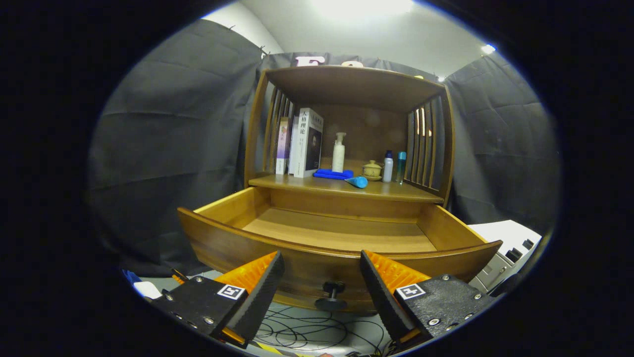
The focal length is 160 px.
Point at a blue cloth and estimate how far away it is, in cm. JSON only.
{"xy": [327, 174], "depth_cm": 57.4}
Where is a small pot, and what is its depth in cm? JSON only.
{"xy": [370, 169], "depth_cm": 56.9}
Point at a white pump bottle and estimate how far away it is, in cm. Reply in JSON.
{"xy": [340, 149], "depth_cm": 59.4}
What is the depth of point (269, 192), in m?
0.478
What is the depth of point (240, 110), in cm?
91.3
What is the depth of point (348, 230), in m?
0.394
